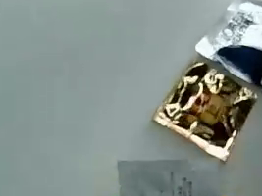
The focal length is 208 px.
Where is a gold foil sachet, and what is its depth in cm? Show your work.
Pixel: (206, 107)
Edge pixels: (174, 88), (241, 128)
Apparent span = √((241 − 174)² + (128 − 88)²) = 78 px
True span ≈ 6.1 cm
Distance from the camera = focal length × true span / apparent span = 208 × 6.1 / 78 = 16.3 cm
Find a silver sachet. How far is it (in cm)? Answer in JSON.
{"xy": [243, 31], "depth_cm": 17.9}
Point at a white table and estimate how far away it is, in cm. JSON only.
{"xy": [53, 58], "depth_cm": 18.2}
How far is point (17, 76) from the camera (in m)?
0.179
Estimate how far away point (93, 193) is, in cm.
13.9
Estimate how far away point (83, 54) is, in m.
0.181
